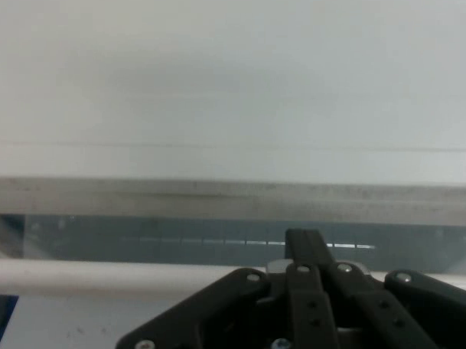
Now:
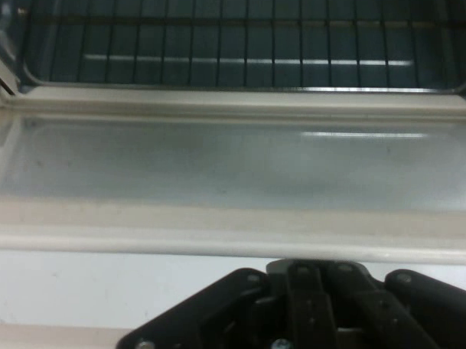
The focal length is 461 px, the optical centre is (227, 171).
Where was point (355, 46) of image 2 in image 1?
[332, 233]
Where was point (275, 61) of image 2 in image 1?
[269, 244]
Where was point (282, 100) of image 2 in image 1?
hidden
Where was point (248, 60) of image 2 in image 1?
[247, 243]
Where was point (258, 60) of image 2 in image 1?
[255, 242]
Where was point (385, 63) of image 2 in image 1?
[356, 248]
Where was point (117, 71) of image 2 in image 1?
[144, 251]
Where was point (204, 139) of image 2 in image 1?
hidden
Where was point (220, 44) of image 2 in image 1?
[226, 229]
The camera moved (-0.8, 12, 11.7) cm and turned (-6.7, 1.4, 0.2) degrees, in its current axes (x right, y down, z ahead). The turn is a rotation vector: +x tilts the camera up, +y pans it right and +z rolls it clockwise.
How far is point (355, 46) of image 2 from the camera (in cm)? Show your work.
Same point in image 1: (332, 233)
Lens distortion: small
Without the rotation = (332, 233) rotated by (6.7, -1.4, -0.2) degrees = (319, 178)
Shift in y = 178 − 46 = 132 px
Pixels from centre = 178 − 171 = 7 px
Depth = (focal length × move down − pixels from centre × move ahead) ÷ shift = (461 × 12 − 7 × 11.7) ÷ 132 = (5532 − 81.9) ÷ 132 = 5450.1 ÷ 132 = 41.3 cm
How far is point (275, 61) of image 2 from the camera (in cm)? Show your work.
Same point in image 1: (269, 244)
Lens distortion: small
Without the rotation = (269, 244) rotated by (6.7, -1.4, -0.2) degrees = (257, 189)
Shift in y = 189 − 61 = 128 px
Pixels from centre = 189 − 171 = 18 px
Depth = (focal length × move down − pixels from centre × move ahead) ÷ shift = (461 × 12 − 18 × 11.7) ÷ 128 = (5532 − 210.6) ÷ 128 = 5321.4 ÷ 128 = 41.6 cm
